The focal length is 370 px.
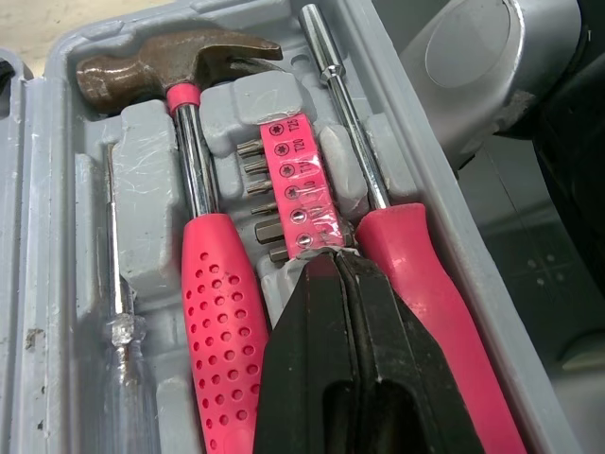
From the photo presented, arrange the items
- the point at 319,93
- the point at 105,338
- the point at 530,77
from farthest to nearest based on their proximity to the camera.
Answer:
the point at 530,77, the point at 319,93, the point at 105,338

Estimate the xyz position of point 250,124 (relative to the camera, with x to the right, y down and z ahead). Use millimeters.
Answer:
(-16, -31, 110)

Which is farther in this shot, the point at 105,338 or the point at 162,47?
the point at 162,47

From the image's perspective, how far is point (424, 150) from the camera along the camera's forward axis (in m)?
0.099

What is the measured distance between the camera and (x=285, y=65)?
4.98 inches

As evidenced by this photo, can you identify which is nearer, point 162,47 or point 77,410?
point 77,410

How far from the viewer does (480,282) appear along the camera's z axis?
0.279 feet

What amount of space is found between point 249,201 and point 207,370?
0.048m

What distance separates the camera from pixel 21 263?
96 millimetres

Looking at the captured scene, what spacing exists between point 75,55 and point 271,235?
96 millimetres

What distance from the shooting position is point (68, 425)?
0.083 m

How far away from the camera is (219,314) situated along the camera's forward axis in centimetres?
9.0

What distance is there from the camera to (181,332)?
10.1 cm

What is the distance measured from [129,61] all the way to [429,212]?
4.22 inches

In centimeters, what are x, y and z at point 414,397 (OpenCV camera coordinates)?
(1.6, 2.5, 5.6)

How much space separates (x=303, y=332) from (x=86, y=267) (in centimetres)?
6.6

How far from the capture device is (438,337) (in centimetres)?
7.7

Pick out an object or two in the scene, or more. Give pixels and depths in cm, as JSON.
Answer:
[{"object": "hammer", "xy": [189, 124], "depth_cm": 11.5}, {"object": "pink-handled screwdriver", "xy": [415, 284], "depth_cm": 8.3}, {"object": "pink bit holder", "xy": [292, 179], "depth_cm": 10.1}]
